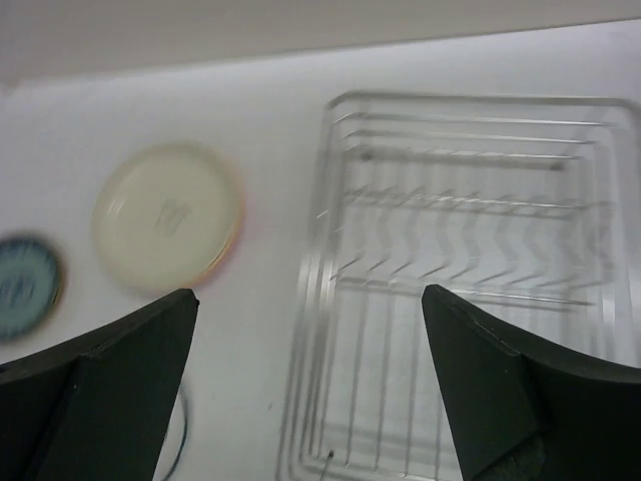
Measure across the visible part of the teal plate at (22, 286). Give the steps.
True size ≈ 13.7 cm
Opposite edges: (30, 236), (30, 331)
Size in the image = 331 − 236 = 95 px
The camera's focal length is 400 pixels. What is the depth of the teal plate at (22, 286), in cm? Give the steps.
Depth = focal length × true size / size in the image = 400 × 13.7 / 95 = 57.7 cm
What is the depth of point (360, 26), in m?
0.528
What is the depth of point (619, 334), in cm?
41.9
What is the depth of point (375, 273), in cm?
47.7
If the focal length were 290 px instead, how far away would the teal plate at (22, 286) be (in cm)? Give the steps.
Depth = focal length × true size / size in the image = 290 × 13.7 / 95 = 41.8 cm
